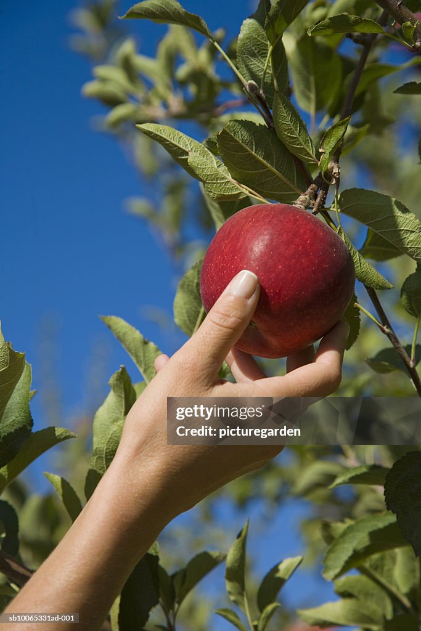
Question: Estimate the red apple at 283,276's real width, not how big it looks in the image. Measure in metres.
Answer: 0.076 metres.

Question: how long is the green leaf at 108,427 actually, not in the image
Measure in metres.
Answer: 0.078 metres.

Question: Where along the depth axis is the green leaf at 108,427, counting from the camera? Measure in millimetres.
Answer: 597 millimetres.

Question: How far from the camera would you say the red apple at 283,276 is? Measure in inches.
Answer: 19.8 inches.

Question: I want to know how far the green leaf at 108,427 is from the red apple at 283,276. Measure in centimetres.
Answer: 15.9 centimetres.

